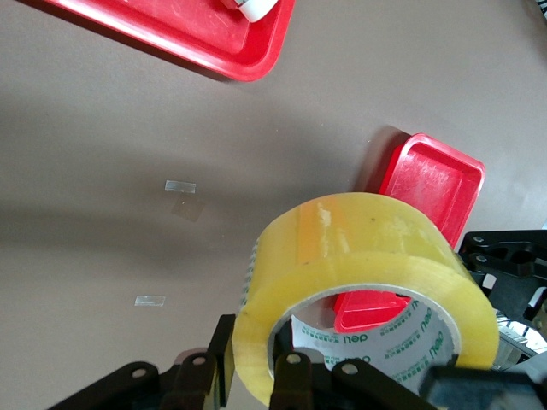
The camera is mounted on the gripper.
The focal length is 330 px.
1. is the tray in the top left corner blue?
No, it's red.
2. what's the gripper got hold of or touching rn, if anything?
A roll of yellowish clear tape.
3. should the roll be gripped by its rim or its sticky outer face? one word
Rim
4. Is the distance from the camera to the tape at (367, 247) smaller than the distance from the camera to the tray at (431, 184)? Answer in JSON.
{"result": true}
